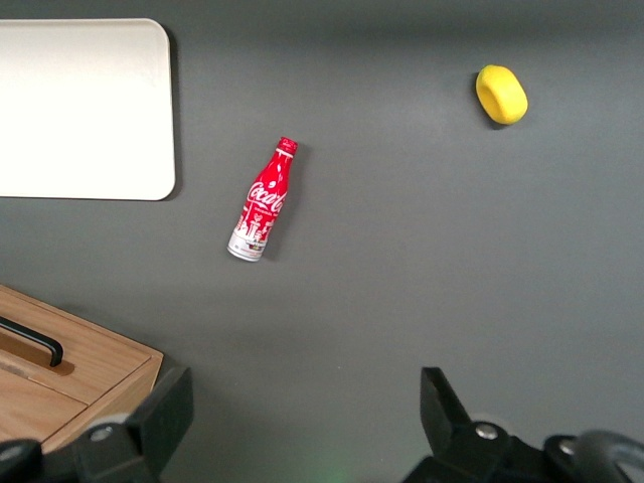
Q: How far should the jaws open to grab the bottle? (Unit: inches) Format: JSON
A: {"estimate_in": 2.0}
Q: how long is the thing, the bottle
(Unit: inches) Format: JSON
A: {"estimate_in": 7.3}
